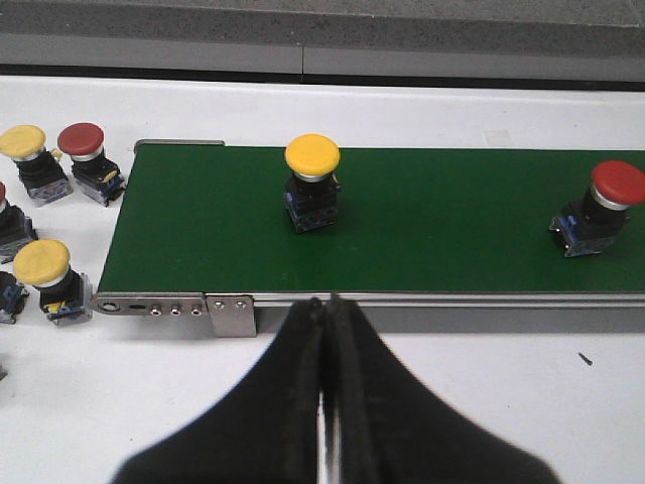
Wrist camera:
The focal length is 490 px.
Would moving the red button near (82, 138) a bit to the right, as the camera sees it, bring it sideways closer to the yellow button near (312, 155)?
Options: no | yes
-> yes
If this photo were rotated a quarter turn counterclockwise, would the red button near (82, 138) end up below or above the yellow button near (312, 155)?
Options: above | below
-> below
